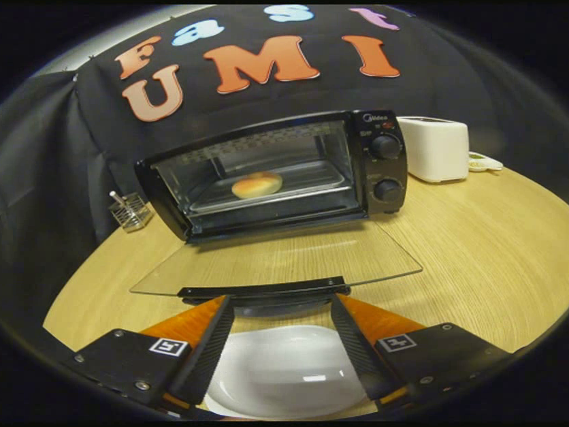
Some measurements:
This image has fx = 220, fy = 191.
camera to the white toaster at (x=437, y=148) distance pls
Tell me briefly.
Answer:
30.9 centimetres.
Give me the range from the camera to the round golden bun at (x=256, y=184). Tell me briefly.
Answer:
About 32.0 centimetres.
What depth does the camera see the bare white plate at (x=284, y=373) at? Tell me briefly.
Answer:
It's 14.1 centimetres away.
